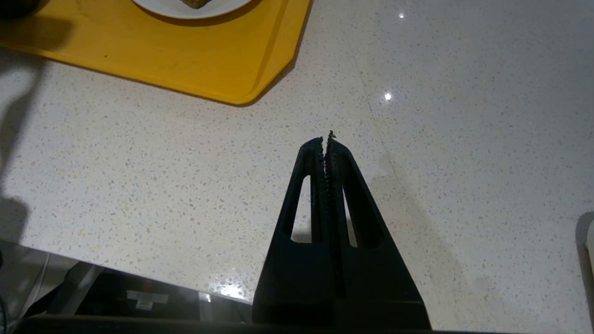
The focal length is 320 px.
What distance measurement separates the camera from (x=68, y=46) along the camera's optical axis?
14.63 inches

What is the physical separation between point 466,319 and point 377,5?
397 millimetres

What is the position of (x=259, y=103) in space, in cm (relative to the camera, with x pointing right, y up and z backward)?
(-4.5, 7.4, -37.1)

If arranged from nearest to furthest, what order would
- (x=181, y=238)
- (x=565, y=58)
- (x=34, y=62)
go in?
(x=181, y=238)
(x=34, y=62)
(x=565, y=58)

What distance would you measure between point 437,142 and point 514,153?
9.6 cm

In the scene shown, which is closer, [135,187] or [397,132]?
[135,187]

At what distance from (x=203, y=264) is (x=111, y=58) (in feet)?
0.870

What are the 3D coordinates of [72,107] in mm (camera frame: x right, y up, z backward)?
(-252, 66, -348)

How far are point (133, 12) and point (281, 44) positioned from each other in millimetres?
193

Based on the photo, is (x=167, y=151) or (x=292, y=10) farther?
(x=292, y=10)

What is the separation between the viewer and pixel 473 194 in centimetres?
36.3

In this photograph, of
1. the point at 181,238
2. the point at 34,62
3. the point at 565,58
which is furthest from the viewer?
the point at 565,58

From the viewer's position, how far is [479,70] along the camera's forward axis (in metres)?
0.417

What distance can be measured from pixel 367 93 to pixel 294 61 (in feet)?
0.324

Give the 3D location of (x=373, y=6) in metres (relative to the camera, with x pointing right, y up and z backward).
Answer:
(0.104, 0.220, -0.434)

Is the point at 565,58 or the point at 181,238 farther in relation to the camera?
the point at 565,58

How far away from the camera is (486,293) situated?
33.2cm

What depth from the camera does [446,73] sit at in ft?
1.346

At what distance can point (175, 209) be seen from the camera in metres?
0.321

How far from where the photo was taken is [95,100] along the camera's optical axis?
1.160 feet

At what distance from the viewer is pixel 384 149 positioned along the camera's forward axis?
36.8cm

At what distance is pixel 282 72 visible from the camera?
0.383m

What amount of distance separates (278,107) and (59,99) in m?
0.245
